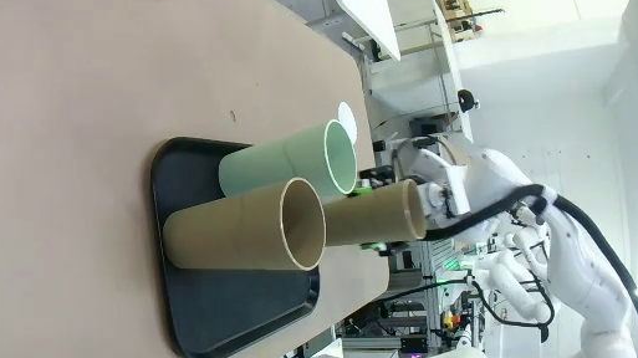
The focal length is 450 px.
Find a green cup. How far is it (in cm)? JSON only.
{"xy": [317, 154], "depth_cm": 47.7}
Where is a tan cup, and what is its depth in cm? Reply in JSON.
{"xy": [268, 226], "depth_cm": 38.7}
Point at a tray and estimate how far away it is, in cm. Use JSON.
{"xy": [220, 310], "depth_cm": 54.8}
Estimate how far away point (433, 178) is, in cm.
69.2
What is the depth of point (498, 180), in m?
0.651
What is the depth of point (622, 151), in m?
3.534
